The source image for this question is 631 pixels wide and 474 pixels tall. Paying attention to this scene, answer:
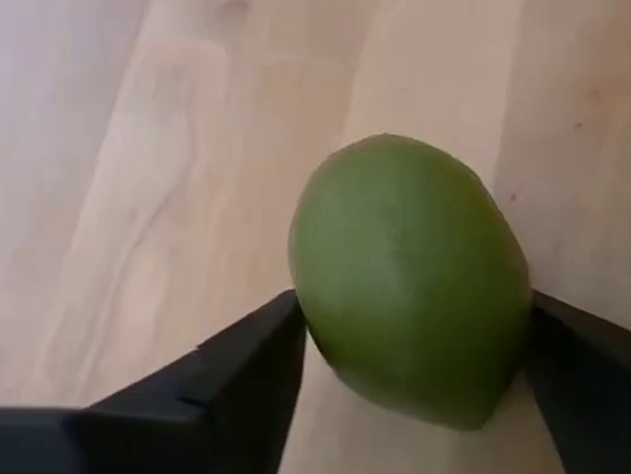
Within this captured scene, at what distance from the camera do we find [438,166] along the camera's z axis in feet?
0.27

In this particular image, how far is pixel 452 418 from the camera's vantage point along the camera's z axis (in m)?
0.09

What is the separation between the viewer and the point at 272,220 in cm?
14.0

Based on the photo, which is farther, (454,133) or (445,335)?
(454,133)

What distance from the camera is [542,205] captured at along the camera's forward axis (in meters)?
0.11

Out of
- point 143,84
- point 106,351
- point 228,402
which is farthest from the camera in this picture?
point 143,84

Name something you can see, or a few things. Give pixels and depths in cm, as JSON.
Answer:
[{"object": "smooth green oval fruit", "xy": [402, 275], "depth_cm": 7.5}]

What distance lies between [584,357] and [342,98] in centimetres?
9.9

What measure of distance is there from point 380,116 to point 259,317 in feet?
0.24

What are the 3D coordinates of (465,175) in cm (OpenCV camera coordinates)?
(2.8, -1.1, 8.4)

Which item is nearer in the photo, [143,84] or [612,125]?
[612,125]

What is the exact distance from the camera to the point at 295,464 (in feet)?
0.39

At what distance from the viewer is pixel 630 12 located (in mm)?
111

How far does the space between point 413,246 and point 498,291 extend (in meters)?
0.02

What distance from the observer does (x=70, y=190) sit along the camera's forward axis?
18.0 centimetres

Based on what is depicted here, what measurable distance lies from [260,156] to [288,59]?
0.112 feet

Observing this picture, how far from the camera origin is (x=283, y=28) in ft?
0.52

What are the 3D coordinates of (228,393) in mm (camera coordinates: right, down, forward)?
(-12, 22, 66)
